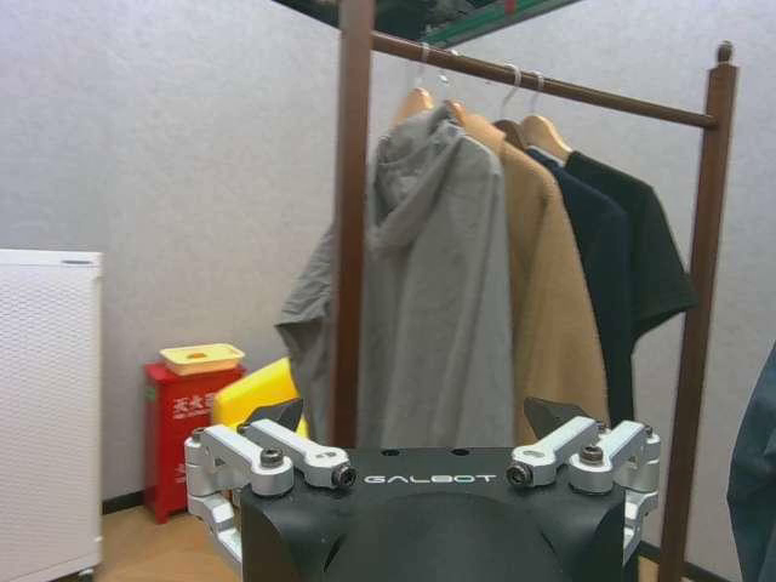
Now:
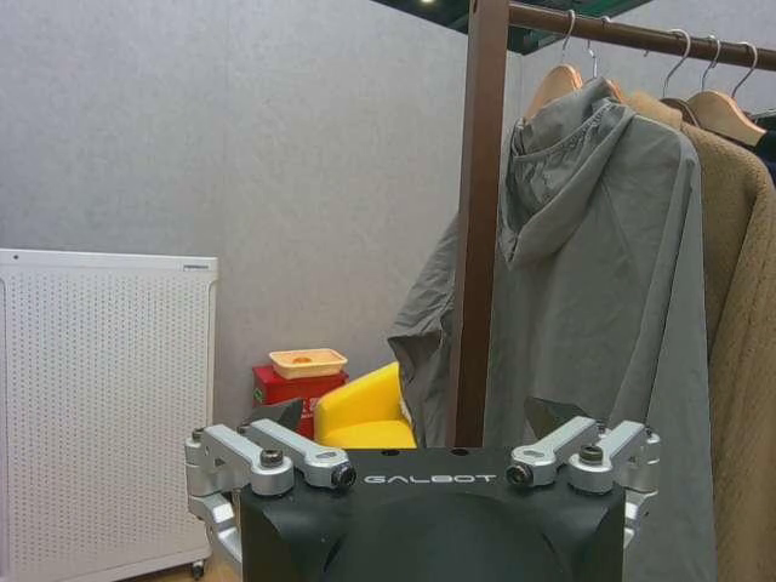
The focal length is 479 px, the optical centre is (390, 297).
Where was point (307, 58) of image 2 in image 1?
[195, 49]
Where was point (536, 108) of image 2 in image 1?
[395, 124]
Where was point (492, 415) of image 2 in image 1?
[368, 387]
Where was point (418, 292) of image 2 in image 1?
[304, 283]
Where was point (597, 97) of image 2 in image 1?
[440, 118]
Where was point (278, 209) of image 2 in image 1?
[167, 202]
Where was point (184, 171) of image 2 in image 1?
[60, 161]
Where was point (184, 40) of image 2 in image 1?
[54, 19]
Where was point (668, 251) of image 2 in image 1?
[483, 244]
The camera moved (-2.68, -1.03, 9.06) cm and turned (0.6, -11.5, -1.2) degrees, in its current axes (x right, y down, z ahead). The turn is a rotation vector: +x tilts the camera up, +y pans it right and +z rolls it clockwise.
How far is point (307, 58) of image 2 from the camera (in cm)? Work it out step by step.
Match in image 1: (195, 49)
Lens distortion: small
Corrected for the turn = (195, 49) rotated by (-0.6, 11.5, 1.2) degrees = (305, 66)
Shift in y = 66 - 58 = 8 px, too small to triangulate
Depth ≈ 195.6 cm
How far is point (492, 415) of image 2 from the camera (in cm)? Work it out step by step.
Match in image 1: (368, 387)
Lens distortion: small
Corrected for the turn = (368, 387) rotated by (-0.6, 11.5, 1.2) degrees = (463, 394)
Shift in x = 463 - 492 = -29 px
Pixels from centre = 463 - 390 = 73 px
Depth = (focal length · move right - pixels from centre · move ahead) / shift = (479 · (-2.68) - 73 · 9.06) / (-29) = (-1283.72 - 661.38) / (-29) = -1945.1 / (-29) = 67.1 cm
